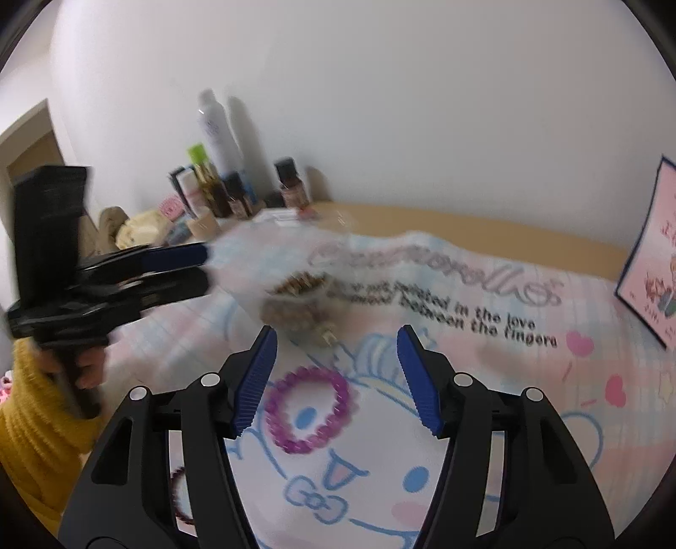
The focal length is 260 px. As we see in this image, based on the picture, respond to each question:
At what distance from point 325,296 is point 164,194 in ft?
2.419

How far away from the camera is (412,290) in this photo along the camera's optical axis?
217 millimetres

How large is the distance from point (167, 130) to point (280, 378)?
63.1 cm

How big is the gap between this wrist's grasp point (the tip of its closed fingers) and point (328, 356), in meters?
0.080

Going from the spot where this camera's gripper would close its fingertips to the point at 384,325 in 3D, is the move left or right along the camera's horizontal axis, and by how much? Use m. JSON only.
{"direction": "right", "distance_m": 0.036}

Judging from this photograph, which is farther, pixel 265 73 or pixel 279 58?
pixel 265 73

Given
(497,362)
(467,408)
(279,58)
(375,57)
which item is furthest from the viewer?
(279,58)

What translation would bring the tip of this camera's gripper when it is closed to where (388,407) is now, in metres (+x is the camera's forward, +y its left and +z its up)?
(0.027, -0.034, -0.059)

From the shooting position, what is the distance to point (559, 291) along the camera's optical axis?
182 millimetres

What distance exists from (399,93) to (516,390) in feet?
1.093

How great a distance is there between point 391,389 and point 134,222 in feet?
1.642

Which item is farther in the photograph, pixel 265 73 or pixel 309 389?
pixel 265 73

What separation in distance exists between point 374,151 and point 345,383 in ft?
0.973

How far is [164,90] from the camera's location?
389mm

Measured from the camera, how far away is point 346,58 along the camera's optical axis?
254 mm

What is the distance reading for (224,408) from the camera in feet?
0.211

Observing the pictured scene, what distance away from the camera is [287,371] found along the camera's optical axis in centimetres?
19.6

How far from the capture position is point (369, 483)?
0.392 ft

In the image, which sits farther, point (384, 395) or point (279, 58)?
point (279, 58)

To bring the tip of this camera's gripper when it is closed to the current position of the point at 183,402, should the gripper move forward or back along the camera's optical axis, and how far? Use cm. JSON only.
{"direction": "back", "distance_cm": 6.9}

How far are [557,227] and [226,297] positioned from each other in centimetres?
43.5

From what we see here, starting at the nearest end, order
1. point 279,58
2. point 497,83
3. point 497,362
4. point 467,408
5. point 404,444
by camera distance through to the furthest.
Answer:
1. point 467,408
2. point 404,444
3. point 497,362
4. point 497,83
5. point 279,58

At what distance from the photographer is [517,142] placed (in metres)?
0.226

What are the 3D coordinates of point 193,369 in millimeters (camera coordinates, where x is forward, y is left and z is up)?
(209, 139, -98)

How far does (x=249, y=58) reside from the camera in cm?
29.6

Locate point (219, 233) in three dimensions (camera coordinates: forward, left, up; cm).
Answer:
(40.4, 19.7, 5.8)

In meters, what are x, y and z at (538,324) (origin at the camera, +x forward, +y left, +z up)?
(0.170, -0.173, -0.049)
